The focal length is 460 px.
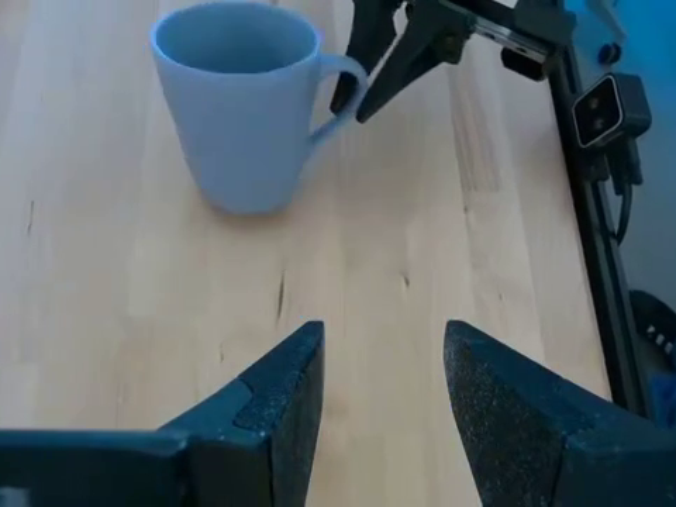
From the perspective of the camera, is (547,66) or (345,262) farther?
(345,262)

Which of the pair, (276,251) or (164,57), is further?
(276,251)

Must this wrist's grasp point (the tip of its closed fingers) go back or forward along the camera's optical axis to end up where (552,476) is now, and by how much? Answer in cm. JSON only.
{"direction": "back", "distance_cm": 4.8}

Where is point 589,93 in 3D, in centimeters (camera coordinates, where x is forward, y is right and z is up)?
(36.4, 20.2, 12.9)

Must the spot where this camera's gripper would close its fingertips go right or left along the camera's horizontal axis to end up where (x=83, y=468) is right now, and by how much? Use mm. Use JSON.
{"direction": "left", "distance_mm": 31}

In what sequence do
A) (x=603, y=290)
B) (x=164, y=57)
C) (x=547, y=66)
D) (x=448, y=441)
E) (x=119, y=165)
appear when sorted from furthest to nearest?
(x=603, y=290)
(x=119, y=165)
(x=448, y=441)
(x=547, y=66)
(x=164, y=57)

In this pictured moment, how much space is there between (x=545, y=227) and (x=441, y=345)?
0.131 meters

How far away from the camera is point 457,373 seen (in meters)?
0.095

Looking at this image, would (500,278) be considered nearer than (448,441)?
No

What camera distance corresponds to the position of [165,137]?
1.084ft

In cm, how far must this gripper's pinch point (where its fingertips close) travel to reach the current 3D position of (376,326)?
20.4

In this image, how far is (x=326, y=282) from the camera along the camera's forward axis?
1.033ft

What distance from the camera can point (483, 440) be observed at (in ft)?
0.271

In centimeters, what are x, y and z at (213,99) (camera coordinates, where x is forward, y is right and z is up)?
(23.1, -6.3, 7.8)

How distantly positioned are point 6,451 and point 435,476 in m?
0.294

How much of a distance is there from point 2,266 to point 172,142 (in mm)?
135

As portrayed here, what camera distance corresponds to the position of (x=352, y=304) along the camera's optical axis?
0.313 metres

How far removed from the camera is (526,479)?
0.068m

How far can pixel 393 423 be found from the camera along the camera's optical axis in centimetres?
29.3

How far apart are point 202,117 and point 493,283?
228 millimetres

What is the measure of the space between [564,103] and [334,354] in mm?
294

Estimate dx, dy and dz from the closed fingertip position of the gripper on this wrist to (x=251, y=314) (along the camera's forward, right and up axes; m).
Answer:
(0.191, -0.068, -0.020)

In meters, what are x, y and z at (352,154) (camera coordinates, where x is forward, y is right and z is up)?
(0.349, 0.011, 0.076)

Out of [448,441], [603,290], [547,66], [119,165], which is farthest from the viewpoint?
[603,290]

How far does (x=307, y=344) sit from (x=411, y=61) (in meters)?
0.235

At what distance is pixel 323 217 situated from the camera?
0.329m

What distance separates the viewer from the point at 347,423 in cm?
28.8
